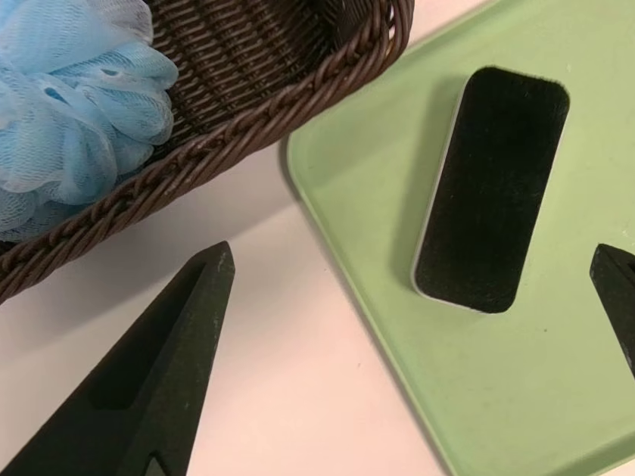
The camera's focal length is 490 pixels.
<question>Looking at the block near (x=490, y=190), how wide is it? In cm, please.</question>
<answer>~5.6 cm</answer>
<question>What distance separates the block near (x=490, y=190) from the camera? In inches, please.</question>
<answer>~10.2 in</answer>
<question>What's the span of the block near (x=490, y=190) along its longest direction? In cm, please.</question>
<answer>~12.6 cm</answer>
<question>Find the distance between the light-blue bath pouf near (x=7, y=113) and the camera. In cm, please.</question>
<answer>~19.3 cm</answer>
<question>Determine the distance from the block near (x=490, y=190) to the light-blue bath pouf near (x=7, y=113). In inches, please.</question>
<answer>~8.6 in</answer>
